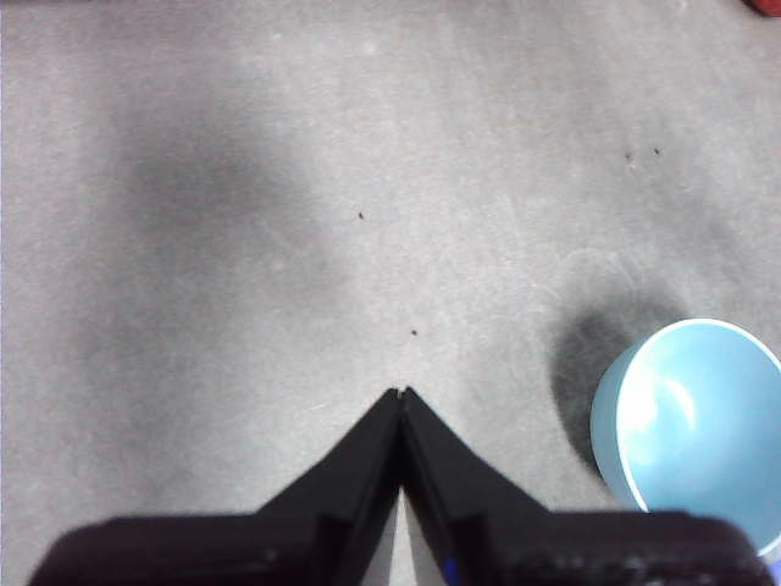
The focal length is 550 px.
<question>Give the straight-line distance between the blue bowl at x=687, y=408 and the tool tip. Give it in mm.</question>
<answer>272 millimetres</answer>
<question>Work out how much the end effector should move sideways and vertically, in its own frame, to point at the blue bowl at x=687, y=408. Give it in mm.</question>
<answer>174 millimetres right and 111 millimetres down</answer>
